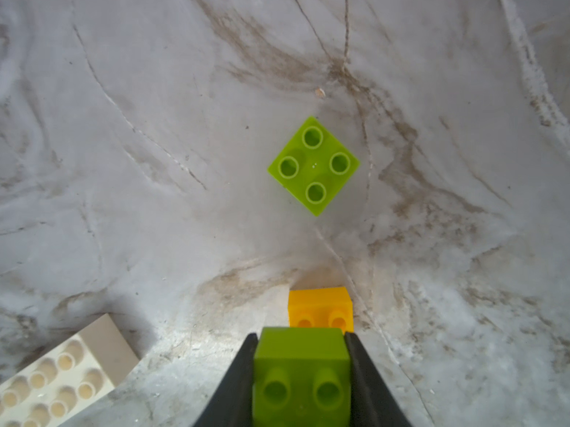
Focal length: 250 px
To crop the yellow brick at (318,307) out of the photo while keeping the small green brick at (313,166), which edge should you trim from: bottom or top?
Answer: bottom
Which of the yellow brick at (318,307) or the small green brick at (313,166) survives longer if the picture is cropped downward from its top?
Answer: the yellow brick
